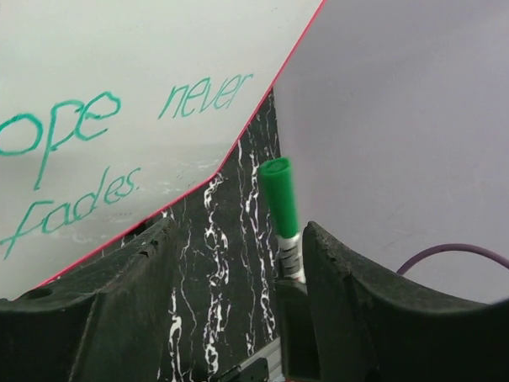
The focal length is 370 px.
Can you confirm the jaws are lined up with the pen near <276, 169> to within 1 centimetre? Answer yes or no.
no
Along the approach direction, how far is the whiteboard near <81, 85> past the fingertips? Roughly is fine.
Still 7 centimetres.
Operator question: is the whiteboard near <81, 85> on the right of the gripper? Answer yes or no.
no
